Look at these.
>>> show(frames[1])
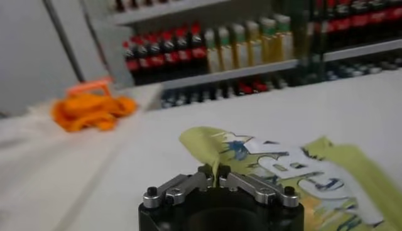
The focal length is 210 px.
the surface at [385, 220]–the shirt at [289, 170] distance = 11 centimetres.
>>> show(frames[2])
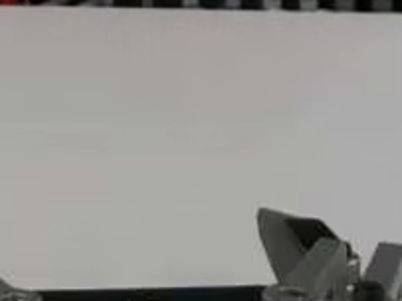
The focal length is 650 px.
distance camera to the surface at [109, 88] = 48 centimetres.
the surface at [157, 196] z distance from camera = 37 centimetres.
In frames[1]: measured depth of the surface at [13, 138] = 66 centimetres.
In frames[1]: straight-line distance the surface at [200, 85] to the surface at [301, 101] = 88 centimetres.
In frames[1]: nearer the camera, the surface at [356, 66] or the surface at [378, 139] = The surface at [378, 139].
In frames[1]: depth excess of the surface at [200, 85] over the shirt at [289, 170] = 102 centimetres.
